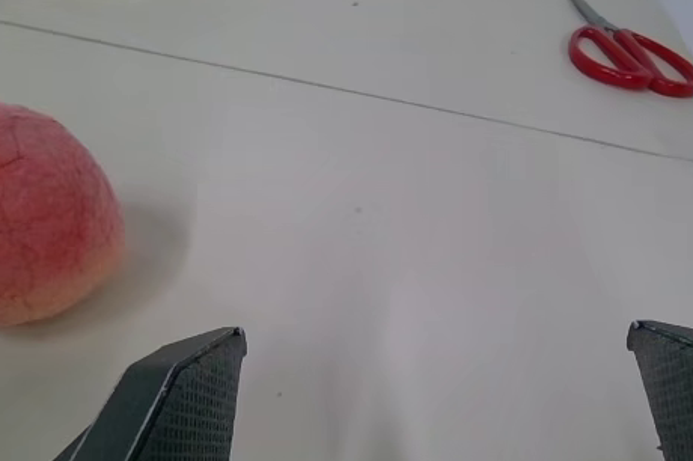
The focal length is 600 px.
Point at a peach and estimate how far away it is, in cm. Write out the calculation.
Pixel: (6, 208)
Edge pixels: (16, 106), (16, 324)
Apparent size = 324 - 106 = 218 px
Actual size ≈ 6.1 cm
Distance from the camera = focal length · actual size / apparent size = 600 · 6.1 / 218 = 16.8 cm
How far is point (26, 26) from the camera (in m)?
0.286
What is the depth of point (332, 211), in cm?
23.1
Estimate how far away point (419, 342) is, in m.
0.193
